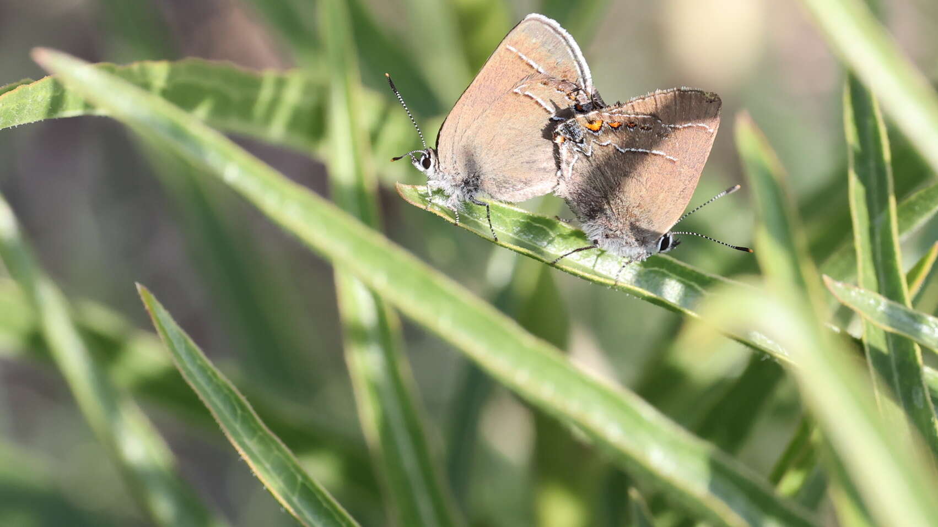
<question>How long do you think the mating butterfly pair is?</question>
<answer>It's about 35 millimetres long.</answer>
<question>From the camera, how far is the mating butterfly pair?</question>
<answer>It's roughly 122 millimetres from the lens.</answer>
